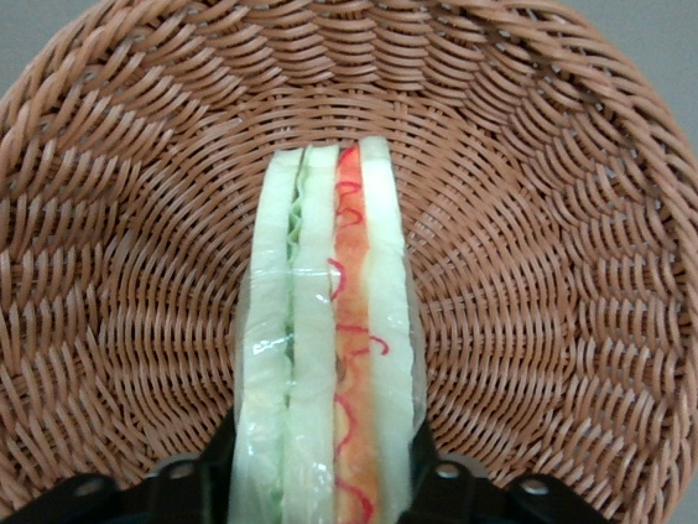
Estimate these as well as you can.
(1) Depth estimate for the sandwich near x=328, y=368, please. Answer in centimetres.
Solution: Estimated at 13.6 centimetres.
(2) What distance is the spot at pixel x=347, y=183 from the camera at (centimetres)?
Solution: About 16.6 centimetres.
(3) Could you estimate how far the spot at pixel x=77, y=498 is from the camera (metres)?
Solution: That's 0.104 metres.
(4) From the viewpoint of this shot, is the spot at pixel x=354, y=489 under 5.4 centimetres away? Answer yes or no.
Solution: no
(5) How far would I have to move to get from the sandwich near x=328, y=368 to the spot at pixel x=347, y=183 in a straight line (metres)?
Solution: 0.064 metres
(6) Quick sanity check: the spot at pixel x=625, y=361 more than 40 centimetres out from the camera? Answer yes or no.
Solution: no
